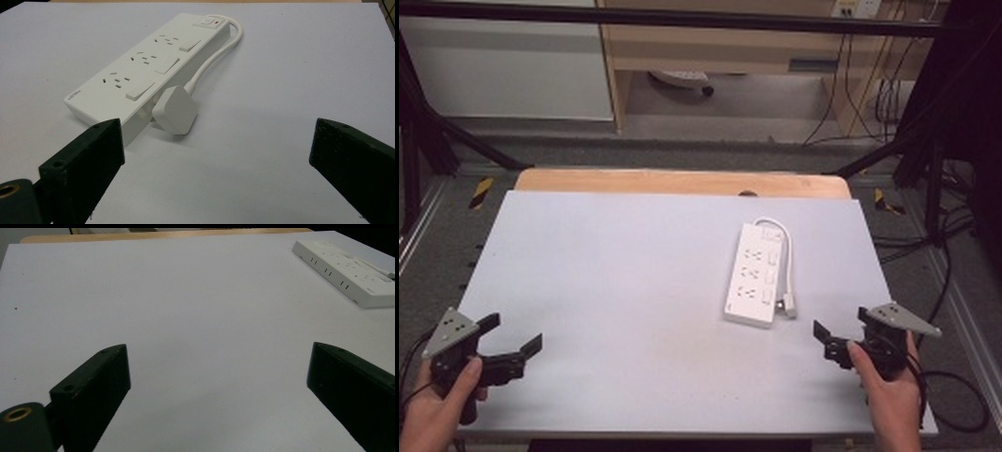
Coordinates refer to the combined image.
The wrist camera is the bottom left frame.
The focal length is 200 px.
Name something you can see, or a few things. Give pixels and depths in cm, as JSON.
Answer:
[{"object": "strip", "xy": [347, 272], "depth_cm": 34.2}]

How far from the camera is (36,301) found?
0.230 m

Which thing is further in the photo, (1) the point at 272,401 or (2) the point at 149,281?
(2) the point at 149,281

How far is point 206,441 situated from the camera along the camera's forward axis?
14.6 centimetres

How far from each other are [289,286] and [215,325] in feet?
0.578

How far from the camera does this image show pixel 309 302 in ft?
0.988

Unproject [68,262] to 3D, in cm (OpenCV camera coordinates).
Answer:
(-19.1, -11.6, 29.9)

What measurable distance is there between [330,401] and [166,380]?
127 millimetres

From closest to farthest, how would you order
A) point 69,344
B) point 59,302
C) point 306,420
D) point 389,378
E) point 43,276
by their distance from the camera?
point 389,378, point 306,420, point 69,344, point 59,302, point 43,276

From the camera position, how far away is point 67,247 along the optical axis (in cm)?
33.1

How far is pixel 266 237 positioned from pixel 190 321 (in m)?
0.385

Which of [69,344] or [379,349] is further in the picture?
[379,349]

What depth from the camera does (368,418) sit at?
65 millimetres

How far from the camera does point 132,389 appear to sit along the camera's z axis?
169mm

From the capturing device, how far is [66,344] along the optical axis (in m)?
0.193

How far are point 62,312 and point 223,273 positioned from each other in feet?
0.769

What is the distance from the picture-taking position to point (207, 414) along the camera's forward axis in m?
0.161

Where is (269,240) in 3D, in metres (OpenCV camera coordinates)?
(0.175, -0.237, 0.479)
